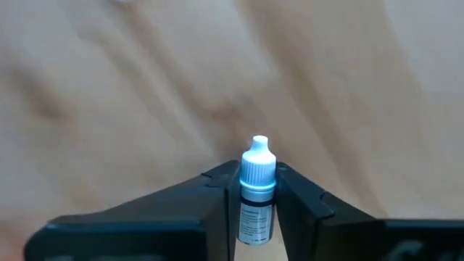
### width of the small white-capped dropper bottle?
0.013 meters

### Need to know how long the small white-capped dropper bottle is before moving on.
Options: 0.026 meters | 0.046 meters
0.046 meters

